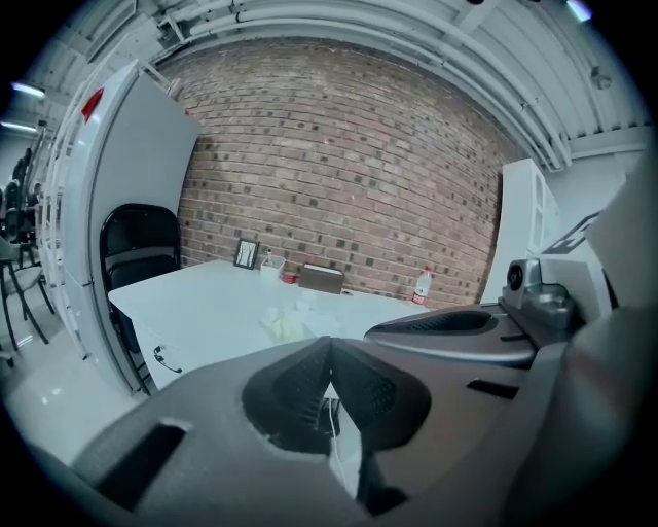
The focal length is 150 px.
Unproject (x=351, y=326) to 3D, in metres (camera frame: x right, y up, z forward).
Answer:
(0.068, -0.205, 0.464)

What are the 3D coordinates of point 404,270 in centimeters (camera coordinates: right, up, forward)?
(43.2, -5.0, 84.0)

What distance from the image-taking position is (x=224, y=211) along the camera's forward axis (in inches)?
28.78

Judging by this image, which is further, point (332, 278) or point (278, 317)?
point (332, 278)

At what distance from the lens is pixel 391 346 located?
83 mm

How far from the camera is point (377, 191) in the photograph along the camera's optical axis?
0.760 m

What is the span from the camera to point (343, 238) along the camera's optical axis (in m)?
0.793

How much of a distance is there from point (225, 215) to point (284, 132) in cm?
55.3

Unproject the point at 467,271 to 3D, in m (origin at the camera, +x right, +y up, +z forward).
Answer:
(0.960, -0.067, 0.872)

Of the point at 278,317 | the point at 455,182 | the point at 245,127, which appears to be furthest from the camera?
the point at 455,182

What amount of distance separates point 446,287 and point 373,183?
0.809m

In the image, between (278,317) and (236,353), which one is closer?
(236,353)

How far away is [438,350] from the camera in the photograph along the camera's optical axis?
63 millimetres

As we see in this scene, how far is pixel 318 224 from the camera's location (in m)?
0.774

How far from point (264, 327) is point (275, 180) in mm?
702

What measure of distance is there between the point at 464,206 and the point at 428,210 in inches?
12.38

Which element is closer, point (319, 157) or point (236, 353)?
point (236, 353)

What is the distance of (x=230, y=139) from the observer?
2.165 feet

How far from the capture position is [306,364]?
0.070m

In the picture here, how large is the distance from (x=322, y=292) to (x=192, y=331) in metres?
0.505

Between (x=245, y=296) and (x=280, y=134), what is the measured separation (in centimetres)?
83.0

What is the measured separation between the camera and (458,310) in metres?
0.106

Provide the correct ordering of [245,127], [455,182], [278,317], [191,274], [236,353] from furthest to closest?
[455,182] → [245,127] → [191,274] → [278,317] → [236,353]
